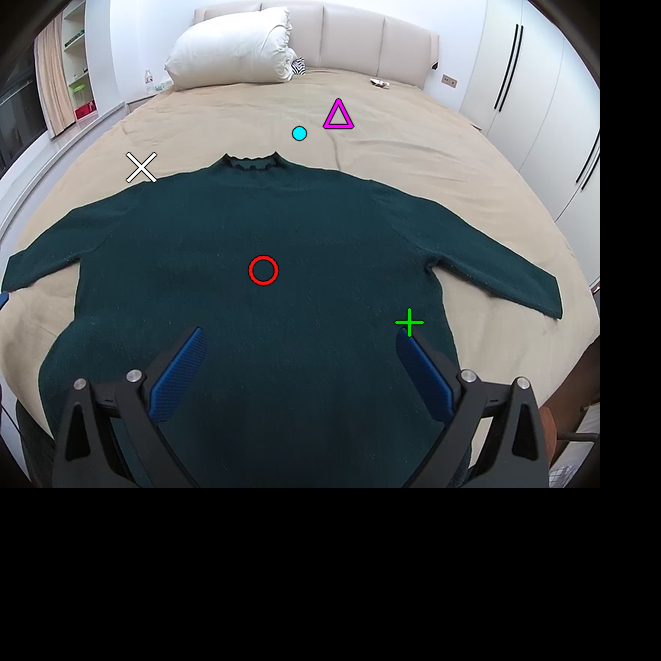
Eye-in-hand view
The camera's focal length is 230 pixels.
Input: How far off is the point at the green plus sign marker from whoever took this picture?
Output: 0.209 metres
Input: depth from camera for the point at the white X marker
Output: 0.360 metres
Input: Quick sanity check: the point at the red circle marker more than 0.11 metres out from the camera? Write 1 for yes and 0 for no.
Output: 1
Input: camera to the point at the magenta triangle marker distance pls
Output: 0.581 metres
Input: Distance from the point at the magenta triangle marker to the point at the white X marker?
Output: 0.546 metres
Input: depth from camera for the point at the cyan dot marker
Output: 0.457 metres
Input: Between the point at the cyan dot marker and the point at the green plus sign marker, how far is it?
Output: 0.437 metres
